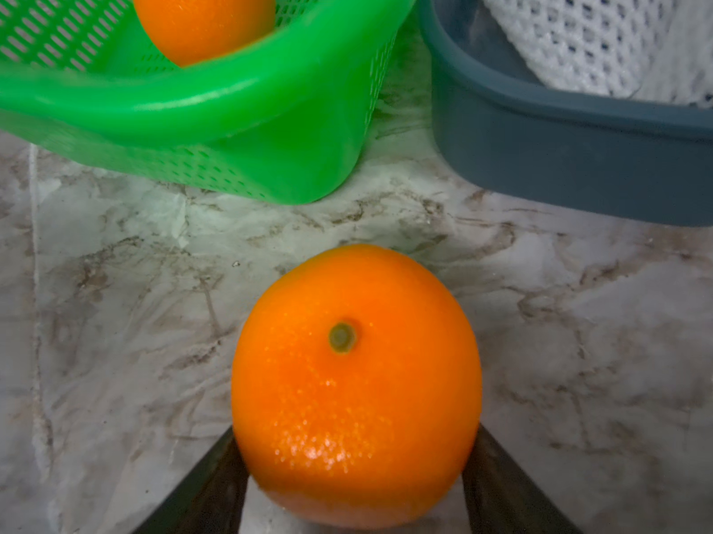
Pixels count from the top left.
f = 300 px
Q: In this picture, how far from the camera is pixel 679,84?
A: 10.8 centimeters.
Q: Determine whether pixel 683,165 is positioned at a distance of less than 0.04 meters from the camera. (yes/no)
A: No.
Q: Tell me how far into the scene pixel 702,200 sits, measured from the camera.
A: 10.3 centimeters.
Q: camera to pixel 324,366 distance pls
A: 7.4 centimeters.
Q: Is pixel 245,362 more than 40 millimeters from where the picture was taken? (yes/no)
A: Yes.
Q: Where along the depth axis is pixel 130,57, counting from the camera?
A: 21.4 centimeters.
